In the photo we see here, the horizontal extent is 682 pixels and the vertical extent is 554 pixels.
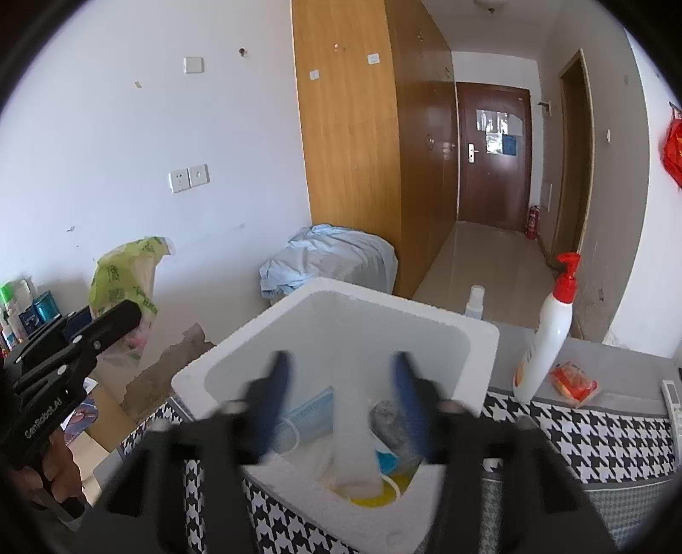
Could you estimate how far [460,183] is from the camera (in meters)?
3.109

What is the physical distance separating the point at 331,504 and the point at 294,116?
1.589 meters

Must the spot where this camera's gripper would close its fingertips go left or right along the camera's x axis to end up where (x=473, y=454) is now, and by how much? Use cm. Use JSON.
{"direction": "right", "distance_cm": 3.4}

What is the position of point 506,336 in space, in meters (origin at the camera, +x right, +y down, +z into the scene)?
(0.276, 0.078, 0.371)

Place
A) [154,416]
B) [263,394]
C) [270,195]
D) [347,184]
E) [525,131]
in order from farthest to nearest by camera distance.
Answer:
[525,131], [347,184], [270,195], [154,416], [263,394]

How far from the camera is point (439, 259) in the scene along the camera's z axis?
2338 millimetres

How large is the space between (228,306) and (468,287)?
1.709 m

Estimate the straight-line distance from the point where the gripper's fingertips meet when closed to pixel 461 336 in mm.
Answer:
96

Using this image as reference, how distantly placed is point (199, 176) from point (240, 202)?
259 mm

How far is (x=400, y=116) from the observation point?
104.8 centimetres

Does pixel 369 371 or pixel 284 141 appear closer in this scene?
pixel 369 371

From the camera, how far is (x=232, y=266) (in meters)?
1.161

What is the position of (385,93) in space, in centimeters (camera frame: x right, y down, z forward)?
(21.0, -94.5, 98.6)

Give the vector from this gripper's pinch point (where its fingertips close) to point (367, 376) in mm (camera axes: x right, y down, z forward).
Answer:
(25, 50, 122)

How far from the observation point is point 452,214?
2.897m

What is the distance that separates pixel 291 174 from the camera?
4.396ft

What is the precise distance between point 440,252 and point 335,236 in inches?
58.29

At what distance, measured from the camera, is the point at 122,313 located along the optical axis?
113mm

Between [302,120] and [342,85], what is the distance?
1.073 feet

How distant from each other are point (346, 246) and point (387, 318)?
1.133 metres

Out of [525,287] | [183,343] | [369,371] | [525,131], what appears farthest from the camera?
[525,131]

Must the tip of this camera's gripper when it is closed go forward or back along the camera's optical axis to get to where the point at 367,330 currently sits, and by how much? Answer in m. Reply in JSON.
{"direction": "forward", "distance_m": 0.098}

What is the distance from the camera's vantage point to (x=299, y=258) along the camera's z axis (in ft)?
4.266

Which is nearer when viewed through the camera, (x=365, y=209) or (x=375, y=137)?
(x=375, y=137)

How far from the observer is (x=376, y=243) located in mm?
1334

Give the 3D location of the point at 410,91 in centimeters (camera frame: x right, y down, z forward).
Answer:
(38.6, -110.7, 111.0)

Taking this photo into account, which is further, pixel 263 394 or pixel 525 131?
pixel 525 131
